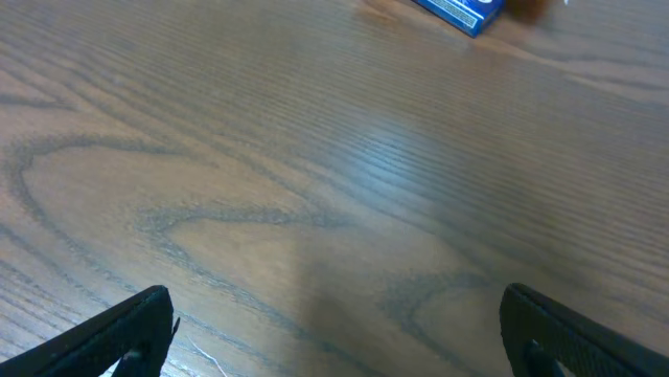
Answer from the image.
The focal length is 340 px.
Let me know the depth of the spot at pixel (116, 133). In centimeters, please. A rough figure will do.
about 21cm
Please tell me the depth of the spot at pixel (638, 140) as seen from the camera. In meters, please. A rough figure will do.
about 0.23m
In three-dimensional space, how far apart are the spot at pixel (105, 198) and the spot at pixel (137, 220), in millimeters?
about 25mm
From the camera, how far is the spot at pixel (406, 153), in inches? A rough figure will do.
about 9in
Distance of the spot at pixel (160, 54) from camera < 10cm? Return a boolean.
false
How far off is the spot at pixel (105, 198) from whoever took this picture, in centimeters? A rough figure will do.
about 19cm
